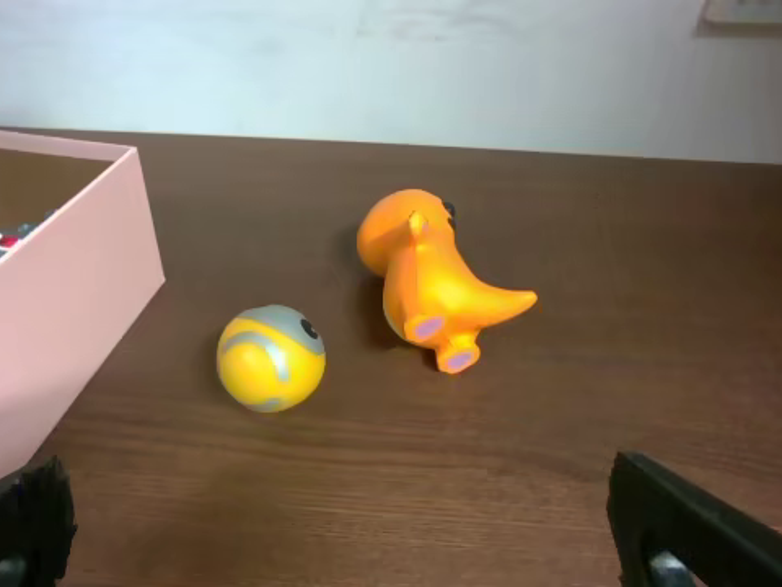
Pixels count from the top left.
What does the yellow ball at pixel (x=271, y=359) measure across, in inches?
2.2in.
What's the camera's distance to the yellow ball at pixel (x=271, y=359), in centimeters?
27.7cm.
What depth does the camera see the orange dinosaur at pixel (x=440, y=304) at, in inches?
12.1in.
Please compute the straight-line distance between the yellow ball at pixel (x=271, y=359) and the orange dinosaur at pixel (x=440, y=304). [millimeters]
103mm.
